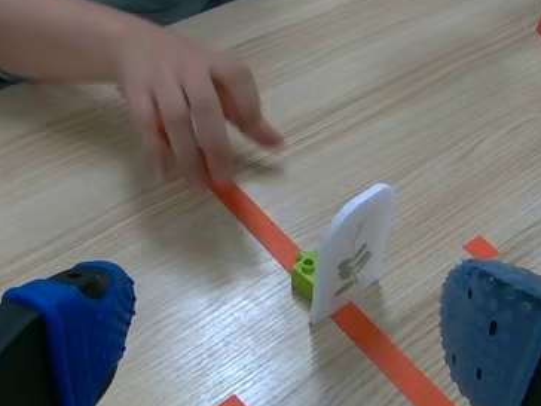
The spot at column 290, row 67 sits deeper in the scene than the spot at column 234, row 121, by 127 mm.
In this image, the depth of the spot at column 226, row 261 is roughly 415 mm.
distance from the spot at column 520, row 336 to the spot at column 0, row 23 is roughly 481 mm
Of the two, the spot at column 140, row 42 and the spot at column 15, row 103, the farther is the spot at column 15, row 103.
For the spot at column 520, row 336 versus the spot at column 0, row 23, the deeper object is the spot at column 0, row 23.
